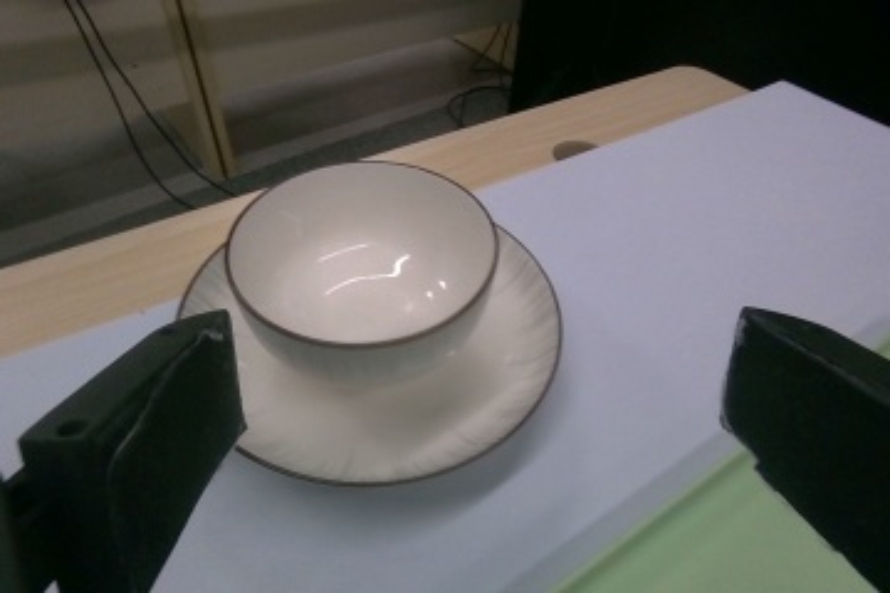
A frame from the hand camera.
**With the gripper camera view in mind, would the bowl seen at (362,253) be narrower than 8cm? Reply YES or NO.**
NO

**Answer up or down. In the frame, which way is the bowl seen at (362,253) from the saucer seen at (332,433)?**
up

